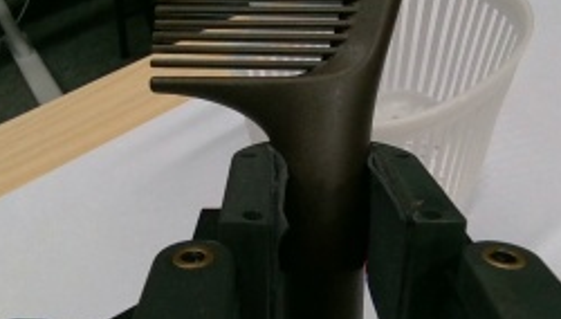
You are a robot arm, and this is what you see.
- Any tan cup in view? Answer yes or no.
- No
- Straight-line distance, the surface at (434, 153) to the surface at (158, 126)? A rough figure will do.
- 19 centimetres
- dark comb visible? Answer yes or no.
- Yes
